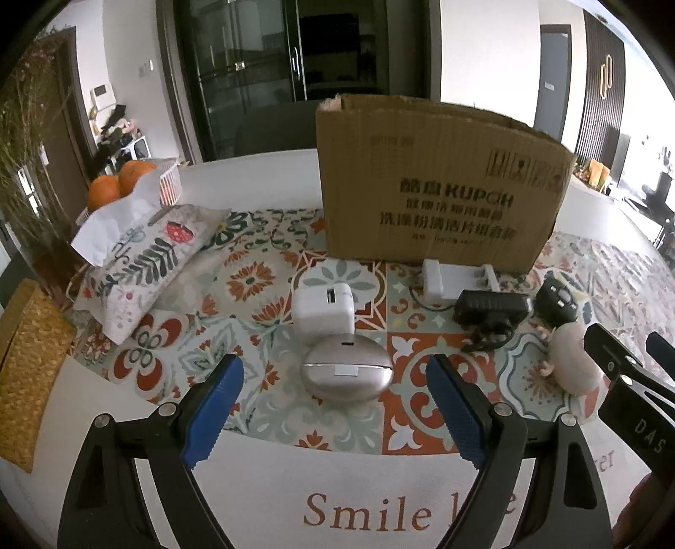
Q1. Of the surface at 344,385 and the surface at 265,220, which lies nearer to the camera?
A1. In the depth comparison of the surface at 344,385 and the surface at 265,220, the closer one is the surface at 344,385.

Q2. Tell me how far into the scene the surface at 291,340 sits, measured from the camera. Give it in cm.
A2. The distance from the camera to the surface at 291,340 is 21.0 centimeters.

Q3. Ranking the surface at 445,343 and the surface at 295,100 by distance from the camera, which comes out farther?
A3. Measured from the camera, the farther of the surface at 445,343 and the surface at 295,100 is the surface at 295,100.

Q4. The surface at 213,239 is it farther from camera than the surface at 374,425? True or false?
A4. true

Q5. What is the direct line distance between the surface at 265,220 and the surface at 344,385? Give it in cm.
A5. Measured point to point, the surface at 265,220 and the surface at 344,385 are 26.2 centimeters apart.

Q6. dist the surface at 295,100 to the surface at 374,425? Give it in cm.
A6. A string stretched from the surface at 295,100 to the surface at 374,425 would measure 155.3 centimeters.

